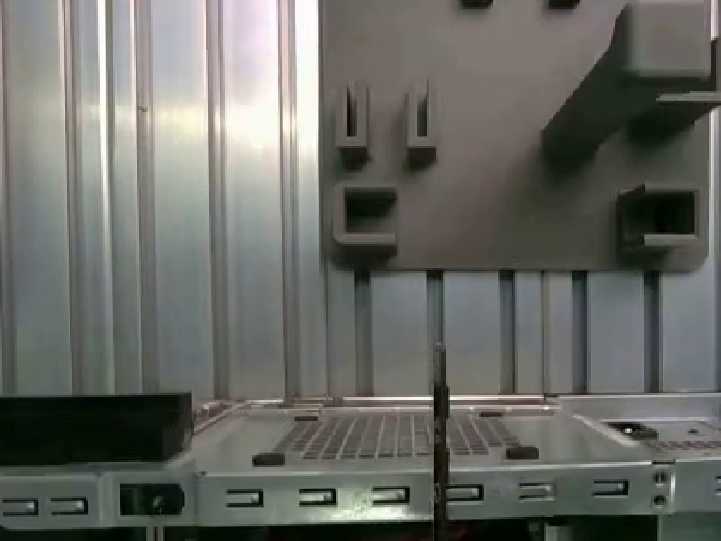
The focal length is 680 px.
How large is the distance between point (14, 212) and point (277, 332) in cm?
15.9

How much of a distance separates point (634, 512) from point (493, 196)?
0.674 feet

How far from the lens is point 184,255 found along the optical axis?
38.0 cm

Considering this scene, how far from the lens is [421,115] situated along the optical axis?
0.361m

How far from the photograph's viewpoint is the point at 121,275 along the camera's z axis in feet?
1.251

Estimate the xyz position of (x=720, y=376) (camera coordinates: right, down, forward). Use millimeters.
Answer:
(197, 58, 357)

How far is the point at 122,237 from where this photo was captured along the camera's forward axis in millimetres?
383

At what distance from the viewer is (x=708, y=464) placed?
195 millimetres

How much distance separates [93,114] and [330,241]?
0.483 ft

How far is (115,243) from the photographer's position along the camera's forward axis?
0.383 meters

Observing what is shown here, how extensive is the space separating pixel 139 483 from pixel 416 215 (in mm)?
213

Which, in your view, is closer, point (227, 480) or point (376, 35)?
point (227, 480)

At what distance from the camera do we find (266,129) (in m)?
0.381

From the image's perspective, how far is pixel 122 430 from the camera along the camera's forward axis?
0.750 feet

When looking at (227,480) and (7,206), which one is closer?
(227,480)

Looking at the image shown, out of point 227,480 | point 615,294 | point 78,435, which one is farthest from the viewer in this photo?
point 615,294

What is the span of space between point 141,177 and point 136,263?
4.7 cm

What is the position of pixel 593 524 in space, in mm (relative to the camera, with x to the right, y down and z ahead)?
(103, 112, 286)

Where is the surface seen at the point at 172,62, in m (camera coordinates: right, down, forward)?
(-0.102, -0.112, 0.387)

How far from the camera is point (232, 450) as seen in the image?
23.7cm

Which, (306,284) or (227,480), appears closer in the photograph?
(227,480)

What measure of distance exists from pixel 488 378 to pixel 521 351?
2.3 cm

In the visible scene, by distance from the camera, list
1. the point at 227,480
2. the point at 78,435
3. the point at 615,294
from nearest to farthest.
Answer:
the point at 227,480, the point at 78,435, the point at 615,294
